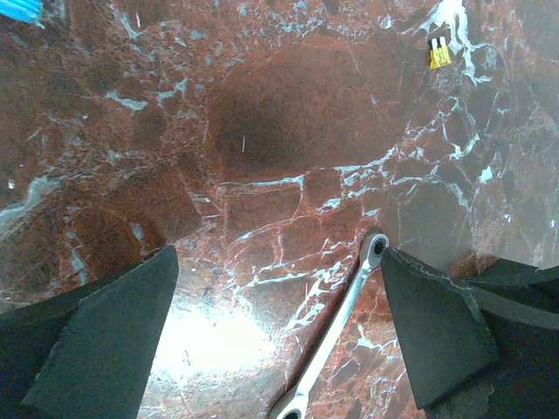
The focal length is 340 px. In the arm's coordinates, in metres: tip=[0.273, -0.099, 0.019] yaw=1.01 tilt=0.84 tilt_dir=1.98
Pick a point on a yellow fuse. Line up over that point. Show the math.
Yellow fuse: at (441, 58)
Going straight down, the gripper lands at: (238, 235)
Error right in the picture ≈ 0.154 m
Error up in the picture ≈ 0.100 m
Picture right, in the arm's axes = (cos(yaw), sin(yaw)) = (cos(1.01), sin(1.01)) = (0.532, 0.847)
Picture up, in the arm's axes = (-sin(yaw), cos(yaw)) = (-0.847, 0.532)
Move = error right × picture right + error up × picture up = 0.154 × (0.532, 0.847) + 0.100 × (-0.847, 0.532) = (-0.003, 0.184) m
Target = tip + move = (0.273, -0.099) + (-0.003, 0.184) = (0.270, 0.085) m
Length of the move = √((-0.003)² + 0.184²) = 0.184 m
Lined up before moving (within 0.02 m)? 0.184 ≥ 0.02, so no
